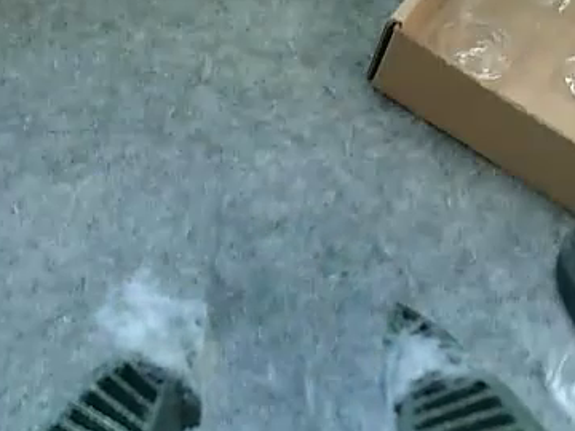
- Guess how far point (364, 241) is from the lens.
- 0.298 m
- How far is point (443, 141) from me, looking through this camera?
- 0.327 m
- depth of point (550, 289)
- 0.298 m
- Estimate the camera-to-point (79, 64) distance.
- 0.320 m
